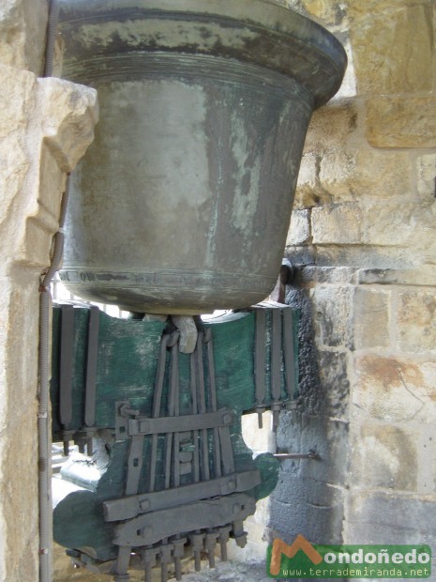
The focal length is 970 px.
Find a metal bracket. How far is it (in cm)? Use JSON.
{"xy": [178, 496], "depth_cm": 318.8}
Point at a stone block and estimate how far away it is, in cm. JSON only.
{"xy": [365, 174], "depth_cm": 372.6}
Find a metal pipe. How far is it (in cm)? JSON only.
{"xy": [296, 455], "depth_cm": 376.1}
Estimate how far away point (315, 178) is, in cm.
383.5
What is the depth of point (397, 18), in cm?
367.7
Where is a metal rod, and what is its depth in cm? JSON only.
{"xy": [157, 405], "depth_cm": 318.3}
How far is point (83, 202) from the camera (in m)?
3.10
